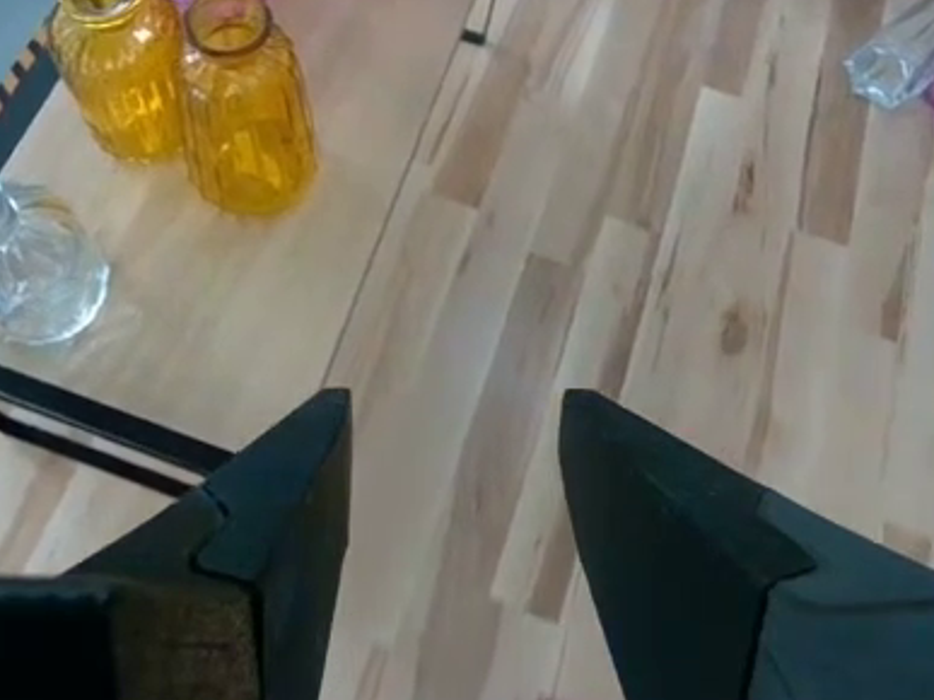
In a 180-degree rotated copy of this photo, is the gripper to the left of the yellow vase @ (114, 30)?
Yes

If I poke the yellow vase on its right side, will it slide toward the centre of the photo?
No

